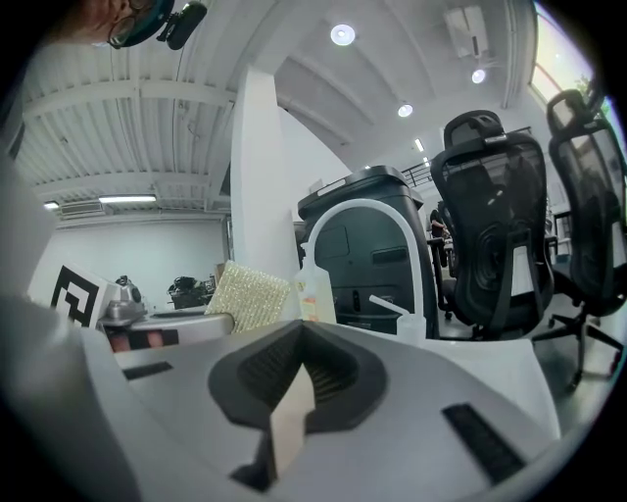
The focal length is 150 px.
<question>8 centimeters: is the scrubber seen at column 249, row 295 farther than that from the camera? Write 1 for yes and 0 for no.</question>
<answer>1</answer>
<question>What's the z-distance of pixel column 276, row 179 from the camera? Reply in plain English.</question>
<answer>The distance between the camera and pixel column 276, row 179 comes out to 66 centimeters.</answer>
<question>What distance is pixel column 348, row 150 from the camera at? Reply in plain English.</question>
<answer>Pixel column 348, row 150 sits 486 centimeters from the camera.</answer>
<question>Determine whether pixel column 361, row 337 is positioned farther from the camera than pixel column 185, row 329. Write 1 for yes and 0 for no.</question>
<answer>0</answer>
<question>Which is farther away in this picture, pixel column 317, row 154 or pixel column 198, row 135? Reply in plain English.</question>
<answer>Of pixel column 317, row 154 and pixel column 198, row 135, the camera is farther from pixel column 317, row 154.</answer>
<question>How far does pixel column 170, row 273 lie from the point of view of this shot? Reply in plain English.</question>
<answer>Measured from the camera, pixel column 170, row 273 is 229 centimeters away.</answer>
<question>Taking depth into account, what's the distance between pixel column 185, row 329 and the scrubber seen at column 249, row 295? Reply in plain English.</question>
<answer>Measured point to point, pixel column 185, row 329 and the scrubber seen at column 249, row 295 are 8 centimeters apart.</answer>
